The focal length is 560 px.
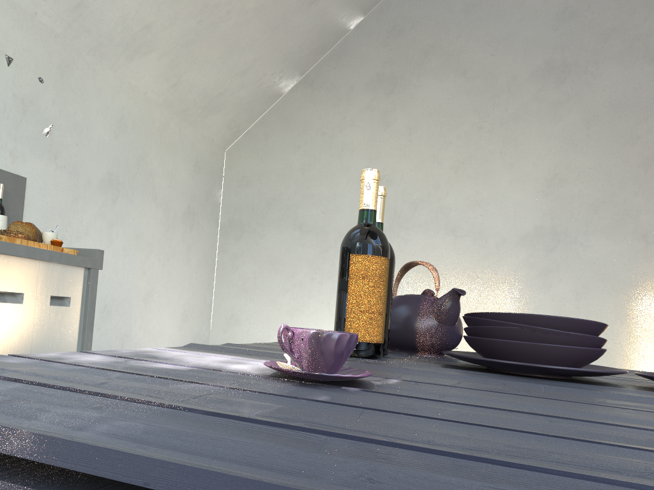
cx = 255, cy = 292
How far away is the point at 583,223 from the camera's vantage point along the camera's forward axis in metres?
4.17

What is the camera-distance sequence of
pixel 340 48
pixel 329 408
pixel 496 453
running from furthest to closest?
pixel 340 48, pixel 329 408, pixel 496 453

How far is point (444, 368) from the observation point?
921mm

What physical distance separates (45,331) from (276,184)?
3056 millimetres

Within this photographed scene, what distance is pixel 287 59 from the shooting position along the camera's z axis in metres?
4.72

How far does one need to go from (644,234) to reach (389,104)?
85.3 inches

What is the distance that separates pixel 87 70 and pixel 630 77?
3.86 metres

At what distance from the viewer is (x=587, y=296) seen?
13.5 feet

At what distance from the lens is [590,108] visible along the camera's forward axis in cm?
420

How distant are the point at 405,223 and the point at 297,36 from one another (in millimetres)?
1761

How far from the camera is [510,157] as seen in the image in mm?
4380

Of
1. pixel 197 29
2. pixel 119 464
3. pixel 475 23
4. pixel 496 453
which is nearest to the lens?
pixel 119 464

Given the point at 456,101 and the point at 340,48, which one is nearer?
the point at 456,101

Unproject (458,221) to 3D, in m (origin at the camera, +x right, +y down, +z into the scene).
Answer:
(1.62, -0.58, 4.49)

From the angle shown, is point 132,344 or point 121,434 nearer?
point 121,434

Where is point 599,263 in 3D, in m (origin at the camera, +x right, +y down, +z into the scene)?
(2.51, -0.22, 4.11)

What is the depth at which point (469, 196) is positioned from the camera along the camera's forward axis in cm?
448

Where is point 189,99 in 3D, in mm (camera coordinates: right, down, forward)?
(-524, -1520, 4399)

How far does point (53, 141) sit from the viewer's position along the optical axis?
10.7 feet

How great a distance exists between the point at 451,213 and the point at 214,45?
7.37 ft

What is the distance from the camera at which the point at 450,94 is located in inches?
180

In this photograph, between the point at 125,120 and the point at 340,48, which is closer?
the point at 125,120

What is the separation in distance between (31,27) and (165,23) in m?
0.92
